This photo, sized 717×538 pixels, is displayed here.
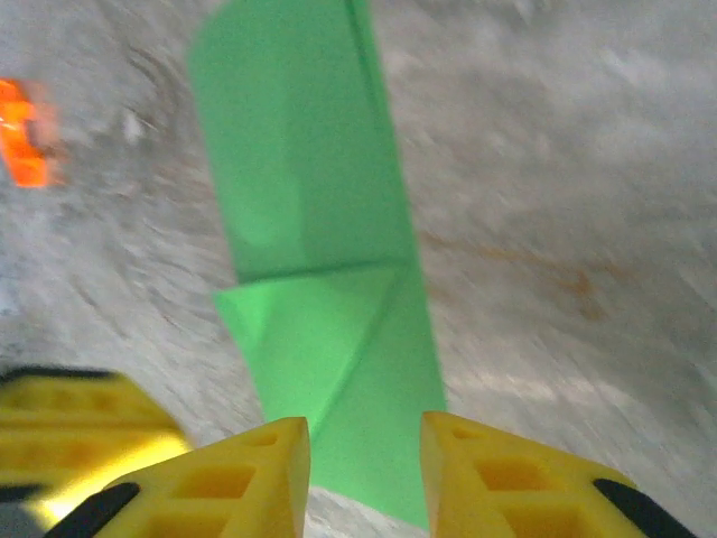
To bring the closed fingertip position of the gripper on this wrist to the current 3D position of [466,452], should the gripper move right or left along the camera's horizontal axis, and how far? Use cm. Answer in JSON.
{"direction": "right", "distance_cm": 1.7}

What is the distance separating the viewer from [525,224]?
0.106m

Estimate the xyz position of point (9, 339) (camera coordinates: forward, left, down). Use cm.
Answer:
(64.3, 52.0, 10.3)

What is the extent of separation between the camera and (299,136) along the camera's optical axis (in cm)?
15.3

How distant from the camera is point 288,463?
7.3 centimetres

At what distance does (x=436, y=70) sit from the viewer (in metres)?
0.113

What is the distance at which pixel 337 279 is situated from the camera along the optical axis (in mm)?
157

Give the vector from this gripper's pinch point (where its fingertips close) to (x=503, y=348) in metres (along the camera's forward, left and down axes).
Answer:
(0.025, -0.038, -0.014)

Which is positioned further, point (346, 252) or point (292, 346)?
point (292, 346)

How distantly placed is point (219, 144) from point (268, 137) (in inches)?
1.40

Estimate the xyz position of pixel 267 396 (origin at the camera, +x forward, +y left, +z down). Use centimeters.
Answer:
(20.9, 4.4, 6.0)

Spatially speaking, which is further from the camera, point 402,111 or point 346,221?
point 346,221

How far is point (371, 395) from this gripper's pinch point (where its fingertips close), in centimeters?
6.6

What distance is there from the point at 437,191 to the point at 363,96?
0.038 meters

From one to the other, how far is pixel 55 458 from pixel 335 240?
105 mm

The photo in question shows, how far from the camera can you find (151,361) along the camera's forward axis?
12.03 inches

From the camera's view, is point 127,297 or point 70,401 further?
point 127,297

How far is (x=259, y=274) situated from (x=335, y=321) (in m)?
0.047

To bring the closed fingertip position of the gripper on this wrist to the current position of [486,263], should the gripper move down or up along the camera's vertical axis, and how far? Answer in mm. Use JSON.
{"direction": "up", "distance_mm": 37}

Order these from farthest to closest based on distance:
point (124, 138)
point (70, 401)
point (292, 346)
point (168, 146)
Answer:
point (124, 138) > point (168, 146) > point (292, 346) > point (70, 401)

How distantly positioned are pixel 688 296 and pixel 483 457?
5.5cm

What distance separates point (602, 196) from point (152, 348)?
28.9 cm

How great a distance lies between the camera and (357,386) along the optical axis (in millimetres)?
162

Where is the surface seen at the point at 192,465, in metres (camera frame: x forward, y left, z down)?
(0.070, 0.027, 0.032)

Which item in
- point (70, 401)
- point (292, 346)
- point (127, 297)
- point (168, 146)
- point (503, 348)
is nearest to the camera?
point (503, 348)

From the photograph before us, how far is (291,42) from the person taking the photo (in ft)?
0.476

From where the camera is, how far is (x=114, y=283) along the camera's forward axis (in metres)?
0.321
